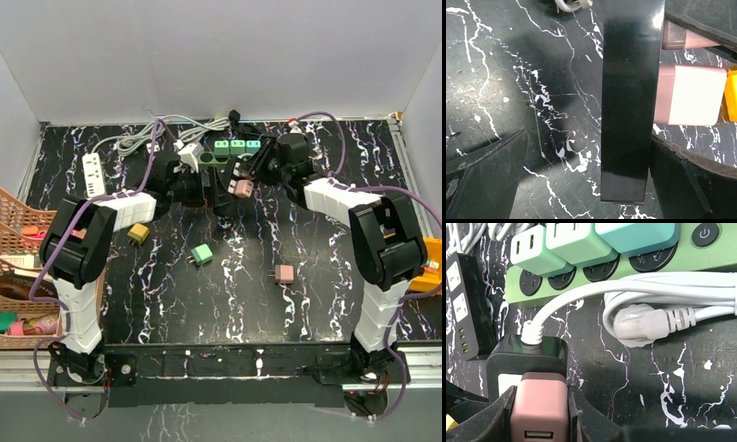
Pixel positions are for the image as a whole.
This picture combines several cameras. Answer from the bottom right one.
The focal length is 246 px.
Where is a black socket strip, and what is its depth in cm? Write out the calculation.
Position in the image: (526, 356)
Opposite edges: (486, 372), (566, 344)
Size in pixels = √((566 - 486)² + (372 - 344)²) = 85 px
True size ≈ 5.4 cm
Distance = focal length × true size / size in pixels = 246 × 5.4 / 85 = 15.6 cm
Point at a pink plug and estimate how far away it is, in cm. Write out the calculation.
Position in the image: (539, 433)
Opposite edges: (510, 434), (566, 434)
Size in pixels = 566 - 510 = 56 px
True size ≈ 2.5 cm
Distance = focal length × true size / size in pixels = 246 × 2.5 / 56 = 11.0 cm
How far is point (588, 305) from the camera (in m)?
0.256
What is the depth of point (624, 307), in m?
0.193
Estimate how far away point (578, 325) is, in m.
0.264
